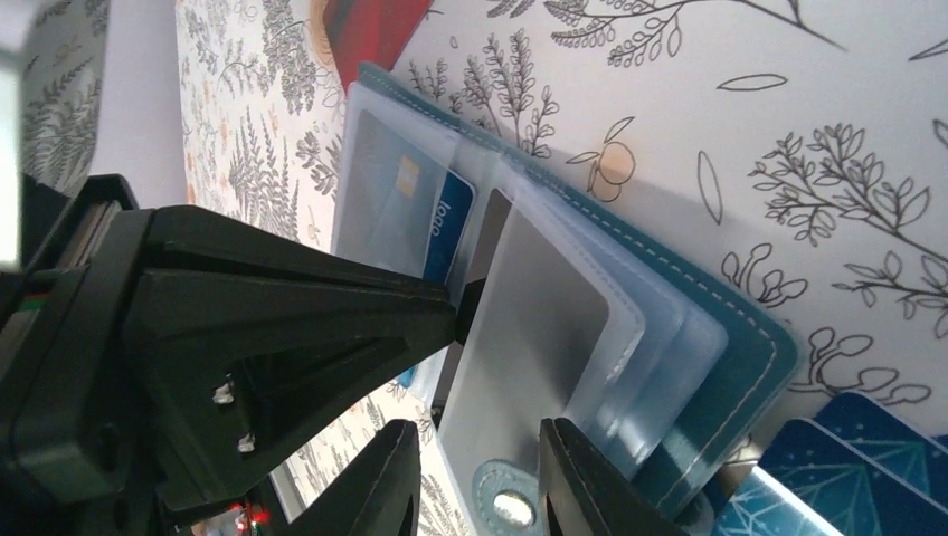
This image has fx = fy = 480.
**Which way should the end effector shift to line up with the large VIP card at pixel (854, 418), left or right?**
right

